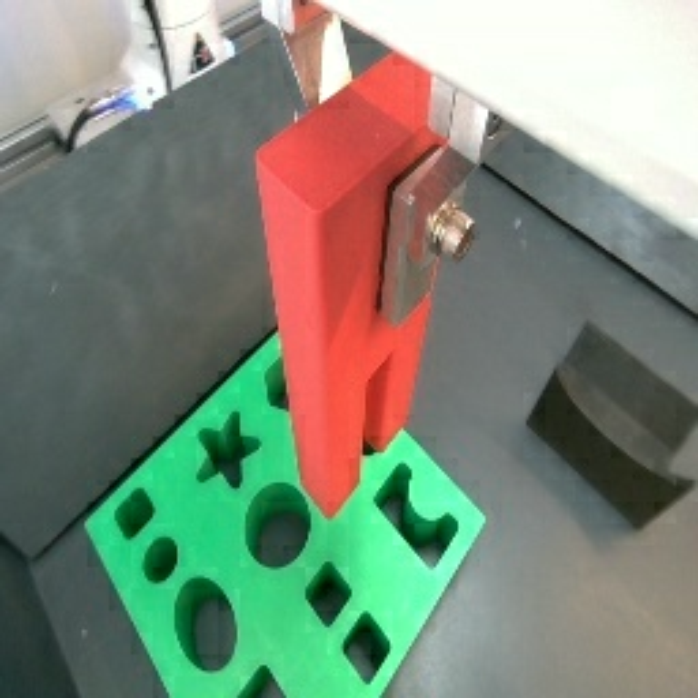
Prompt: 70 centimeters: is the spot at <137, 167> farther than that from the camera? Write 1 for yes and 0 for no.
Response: 0

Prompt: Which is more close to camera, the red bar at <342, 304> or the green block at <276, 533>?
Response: It looks like the red bar is nearer.

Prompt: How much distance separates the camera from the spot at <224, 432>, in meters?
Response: Depth: 0.390 meters.

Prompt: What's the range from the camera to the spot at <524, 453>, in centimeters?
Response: The spot at <524, 453> sits about 42.6 centimeters away.

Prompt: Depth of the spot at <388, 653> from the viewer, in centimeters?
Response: The spot at <388, 653> sits about 30.7 centimeters away.

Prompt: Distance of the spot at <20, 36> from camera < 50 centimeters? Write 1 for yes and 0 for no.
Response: 0

